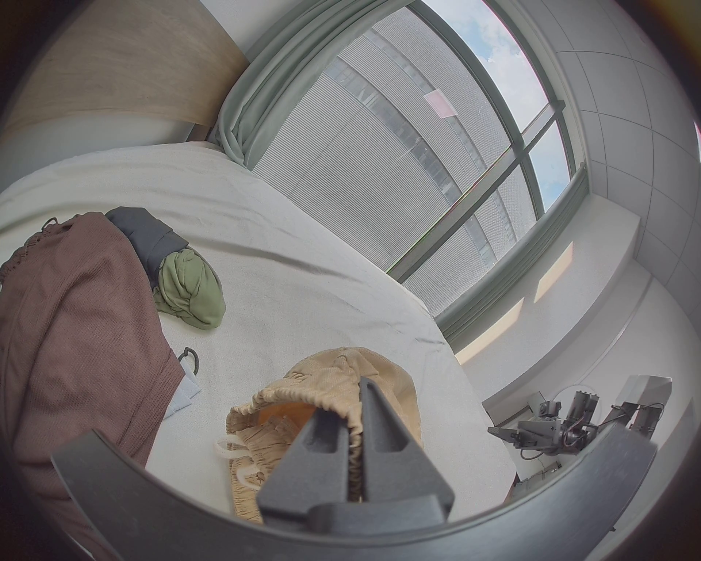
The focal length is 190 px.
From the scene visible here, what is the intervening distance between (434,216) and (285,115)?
48.97 inches

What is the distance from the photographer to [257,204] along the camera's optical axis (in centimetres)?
65.7

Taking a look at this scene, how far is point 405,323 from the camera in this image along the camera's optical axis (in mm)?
865

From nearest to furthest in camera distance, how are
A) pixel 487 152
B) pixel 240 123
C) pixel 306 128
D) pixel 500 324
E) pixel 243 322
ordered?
pixel 243 322
pixel 240 123
pixel 306 128
pixel 487 152
pixel 500 324

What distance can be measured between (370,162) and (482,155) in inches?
37.60

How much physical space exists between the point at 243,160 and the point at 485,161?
1746 mm

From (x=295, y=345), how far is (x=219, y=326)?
14.2 cm

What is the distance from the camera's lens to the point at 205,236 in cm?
34.1

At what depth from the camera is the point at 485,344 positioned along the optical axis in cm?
167.2

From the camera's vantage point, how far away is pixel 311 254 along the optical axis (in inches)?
26.69

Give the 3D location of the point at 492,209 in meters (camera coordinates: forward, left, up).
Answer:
(1.307, -1.201, 0.606)

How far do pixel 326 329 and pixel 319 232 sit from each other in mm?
661

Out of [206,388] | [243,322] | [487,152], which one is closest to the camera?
[206,388]

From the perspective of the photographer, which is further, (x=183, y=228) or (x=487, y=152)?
(x=487, y=152)

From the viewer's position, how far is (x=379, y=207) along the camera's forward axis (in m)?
1.285

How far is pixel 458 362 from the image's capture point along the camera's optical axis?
3.508 ft

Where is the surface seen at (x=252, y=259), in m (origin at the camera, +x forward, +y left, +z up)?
(0.417, 0.230, 0.050)

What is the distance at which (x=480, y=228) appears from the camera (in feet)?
4.541

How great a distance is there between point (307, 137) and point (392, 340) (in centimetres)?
117.4

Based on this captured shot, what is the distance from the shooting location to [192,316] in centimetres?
21.9

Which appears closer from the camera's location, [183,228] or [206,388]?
[206,388]

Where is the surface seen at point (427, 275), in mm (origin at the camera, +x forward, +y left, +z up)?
(1551, -664, 46)
